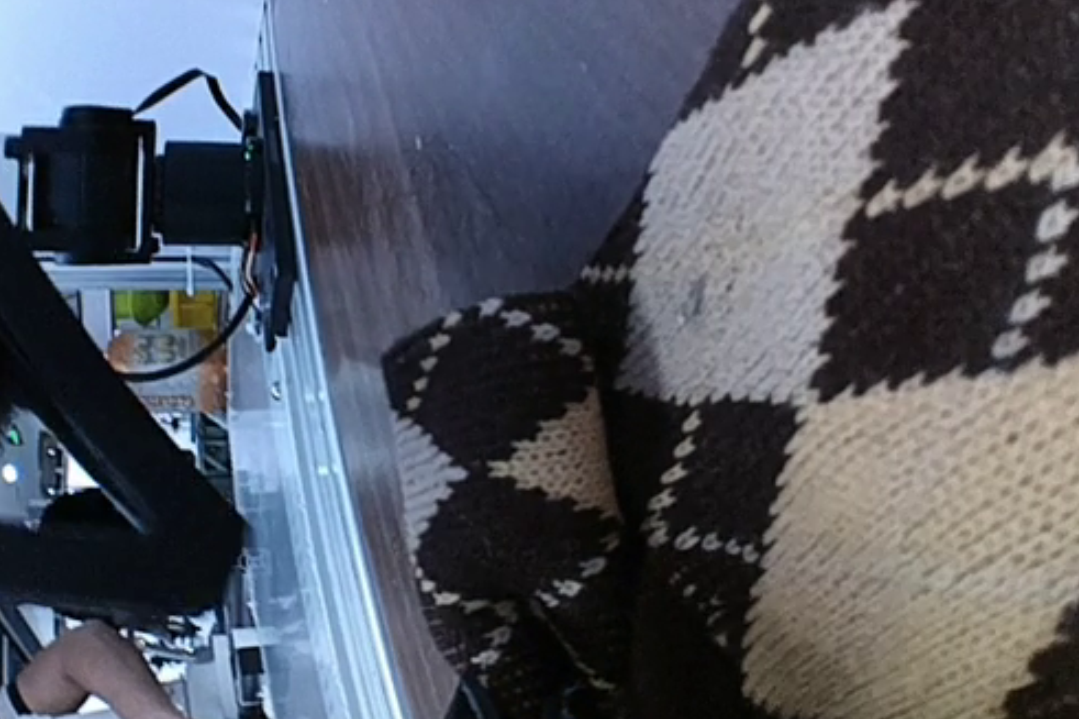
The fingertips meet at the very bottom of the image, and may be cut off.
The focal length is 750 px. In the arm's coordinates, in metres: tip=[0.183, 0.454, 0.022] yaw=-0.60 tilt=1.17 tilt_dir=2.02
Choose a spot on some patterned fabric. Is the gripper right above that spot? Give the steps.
Patterned fabric: pixel (858, 412)
Going straight down, the gripper lands at: (598, 684)
Offset right in the picture ≈ 0.044 m
Offset up in the picture ≈ 0.041 m
Picture right, in the arm's axes = (cos(yaw), sin(yaw)) = (cos(-0.60), sin(-0.60)) = (0.825, -0.565)
Picture up, in the arm's axes = (-sin(yaw), cos(yaw)) = (0.565, 0.825)
Move = offset right × picture right + offset up × picture up = 0.044 × (0.825, -0.565) + 0.041 × (0.565, 0.825) = (0.059, 0.009) m
Target = tip + move = (0.183, 0.454) + (0.059, 0.009) = (0.242, 0.463) m
Distance to move = √(0.059² + 0.009²) = 0.060 m
Lined up (within 0.02 m)? 0.060 ≥ 0.02, so no
